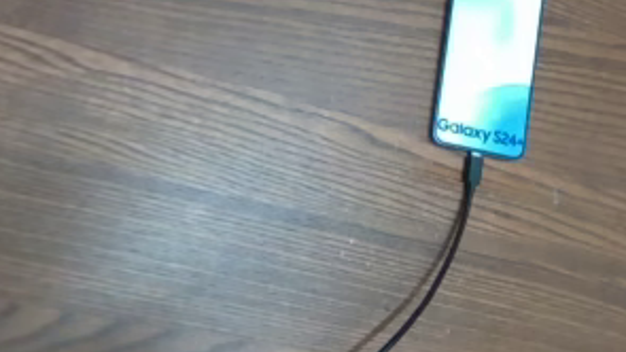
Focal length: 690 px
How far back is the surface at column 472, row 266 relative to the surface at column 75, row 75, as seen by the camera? 65 millimeters, approximately.
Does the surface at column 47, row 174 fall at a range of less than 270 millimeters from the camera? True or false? false
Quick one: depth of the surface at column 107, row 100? The depth is 437 millimeters.
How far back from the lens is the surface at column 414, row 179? The depth is 492 millimeters.
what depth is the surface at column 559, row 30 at The depth is 540 millimeters.
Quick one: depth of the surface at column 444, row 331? It's roughly 487 millimeters from the lens.
